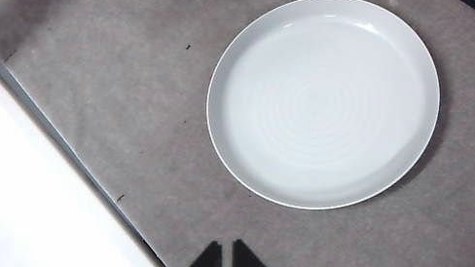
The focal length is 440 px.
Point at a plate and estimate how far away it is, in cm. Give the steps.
Pixel: (324, 97)
Opposite edges: (218, 155), (427, 50)
Apparent size = √((427 - 218)² + (155 - 50)²) = 234 px
Physical size ≈ 18.6 cm
Distance = focal length · physical size / apparent size = 440 · 18.6 / 234 = 35.0 cm
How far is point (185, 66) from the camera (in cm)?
42.5
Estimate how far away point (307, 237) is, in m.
0.348
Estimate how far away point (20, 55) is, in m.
0.489
